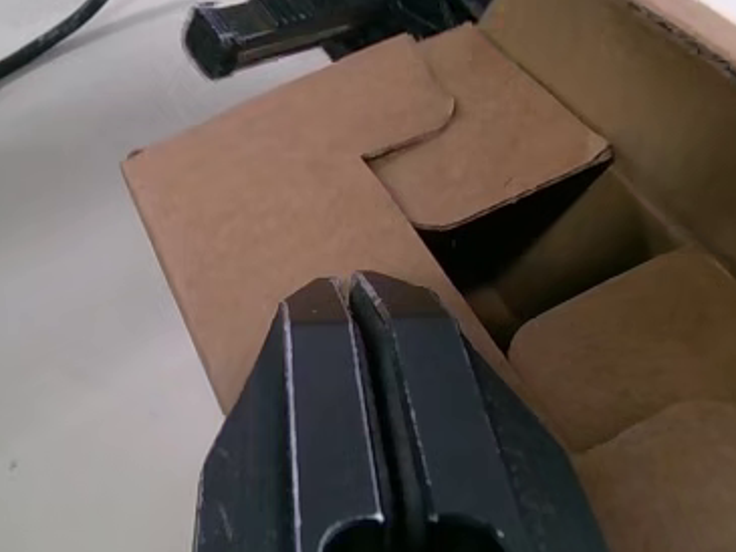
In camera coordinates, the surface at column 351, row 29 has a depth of 7 inches.
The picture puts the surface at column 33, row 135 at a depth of 9 inches.
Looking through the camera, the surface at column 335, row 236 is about 5 inches away.
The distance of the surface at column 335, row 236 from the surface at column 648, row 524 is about 2 inches.
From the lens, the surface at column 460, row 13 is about 6 inches away.
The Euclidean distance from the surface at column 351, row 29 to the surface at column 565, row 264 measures 3 inches.
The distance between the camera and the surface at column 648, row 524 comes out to 4 inches.
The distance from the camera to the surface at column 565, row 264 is 5 inches.
